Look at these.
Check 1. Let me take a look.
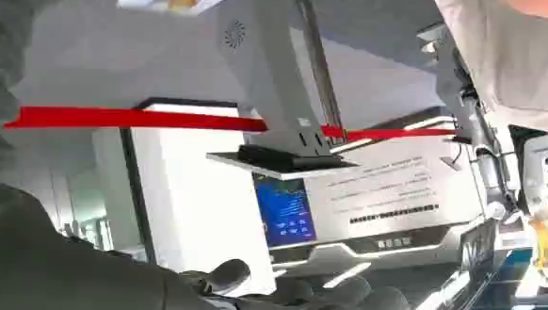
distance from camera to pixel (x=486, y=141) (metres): 1.9
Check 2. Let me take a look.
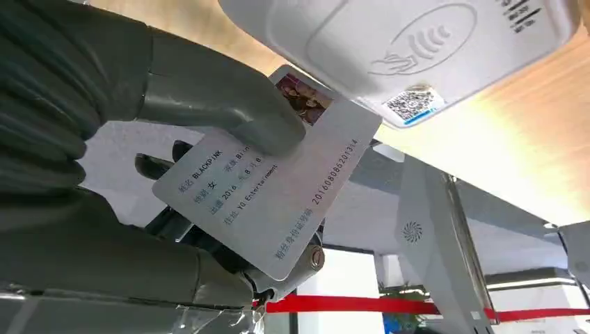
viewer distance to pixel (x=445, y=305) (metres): 1.2
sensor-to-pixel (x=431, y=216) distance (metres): 1.3
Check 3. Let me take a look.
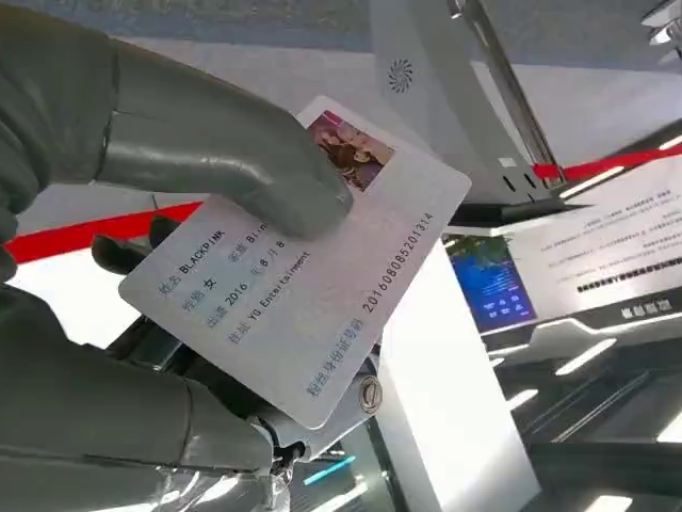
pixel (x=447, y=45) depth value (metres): 1.3
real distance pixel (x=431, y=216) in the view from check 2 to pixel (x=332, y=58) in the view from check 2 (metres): 1.3
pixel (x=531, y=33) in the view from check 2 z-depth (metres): 0.1
